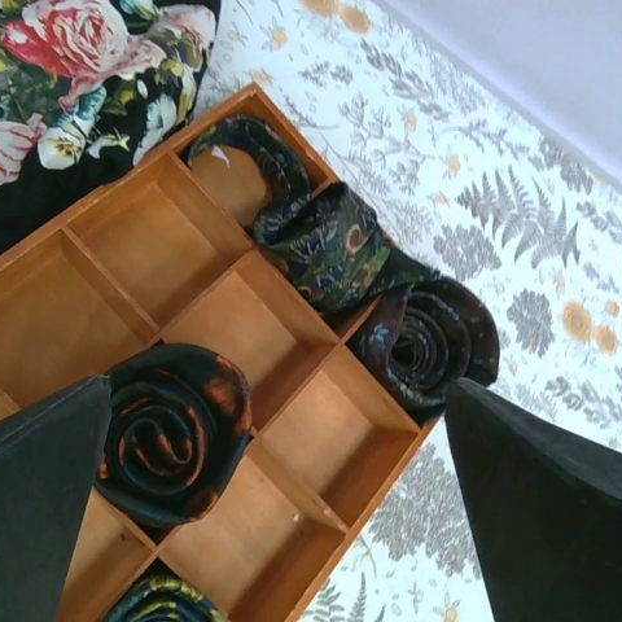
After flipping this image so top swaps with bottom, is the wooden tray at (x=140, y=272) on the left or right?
Left
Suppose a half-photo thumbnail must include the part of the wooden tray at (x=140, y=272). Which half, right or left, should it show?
Left
